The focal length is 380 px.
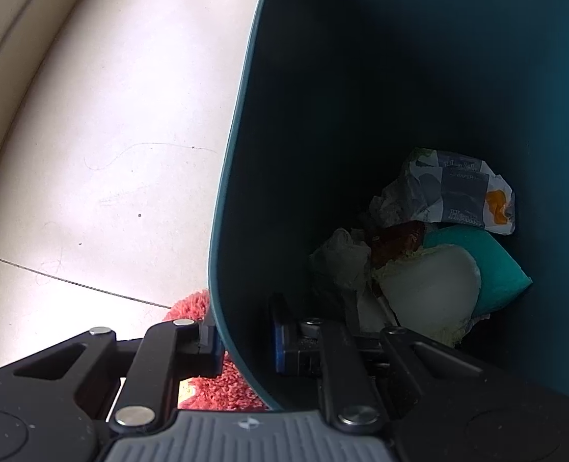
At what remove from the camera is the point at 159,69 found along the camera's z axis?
1.674ft

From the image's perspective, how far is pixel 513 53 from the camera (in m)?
0.20

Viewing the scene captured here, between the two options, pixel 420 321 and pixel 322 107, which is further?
pixel 420 321

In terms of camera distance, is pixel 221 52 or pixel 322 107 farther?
pixel 221 52

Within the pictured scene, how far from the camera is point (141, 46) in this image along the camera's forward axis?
0.53m

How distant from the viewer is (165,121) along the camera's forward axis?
1.577ft

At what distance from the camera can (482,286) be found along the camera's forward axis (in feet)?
1.02

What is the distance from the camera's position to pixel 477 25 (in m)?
0.19

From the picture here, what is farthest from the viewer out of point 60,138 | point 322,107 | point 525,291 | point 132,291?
point 60,138

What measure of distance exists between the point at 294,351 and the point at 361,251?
0.26 metres

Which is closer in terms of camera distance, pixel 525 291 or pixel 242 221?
pixel 242 221

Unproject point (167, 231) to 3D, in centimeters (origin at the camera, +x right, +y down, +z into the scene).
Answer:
(-13.5, 0.1, 43.6)

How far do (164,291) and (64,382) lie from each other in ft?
1.20

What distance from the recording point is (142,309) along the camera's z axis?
412 millimetres

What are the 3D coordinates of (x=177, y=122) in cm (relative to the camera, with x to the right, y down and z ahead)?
(-13.8, -14.1, 47.7)

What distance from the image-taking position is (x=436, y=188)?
32.5cm

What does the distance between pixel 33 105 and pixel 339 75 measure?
0.56 m

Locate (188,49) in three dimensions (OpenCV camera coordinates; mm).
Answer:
(-138, -269, 515)

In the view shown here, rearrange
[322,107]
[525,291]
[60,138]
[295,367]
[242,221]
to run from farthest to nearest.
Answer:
[60,138] > [525,291] > [322,107] > [242,221] > [295,367]

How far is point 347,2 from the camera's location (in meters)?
0.18

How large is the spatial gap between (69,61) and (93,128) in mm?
183

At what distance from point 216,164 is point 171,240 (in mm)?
105

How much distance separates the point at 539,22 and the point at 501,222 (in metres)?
0.20
